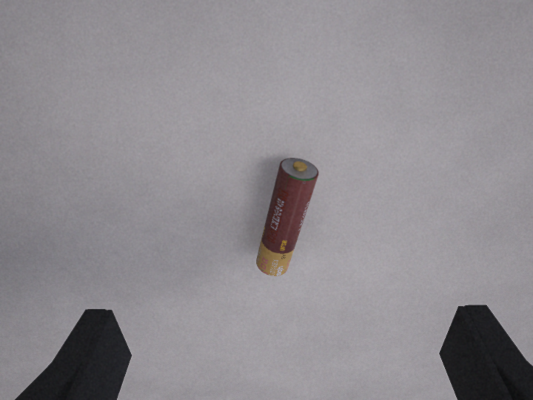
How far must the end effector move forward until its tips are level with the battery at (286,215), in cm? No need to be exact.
4 centimetres forward.
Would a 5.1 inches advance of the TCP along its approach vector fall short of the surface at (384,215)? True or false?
False.
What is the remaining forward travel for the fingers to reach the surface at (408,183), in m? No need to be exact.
0.06 metres or so.
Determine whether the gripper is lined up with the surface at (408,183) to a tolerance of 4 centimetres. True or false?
False.
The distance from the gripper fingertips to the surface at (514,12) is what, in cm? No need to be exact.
The surface at (514,12) is 12 centimetres away.
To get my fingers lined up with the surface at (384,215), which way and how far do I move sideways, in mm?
45 millimetres to the right, more or less.
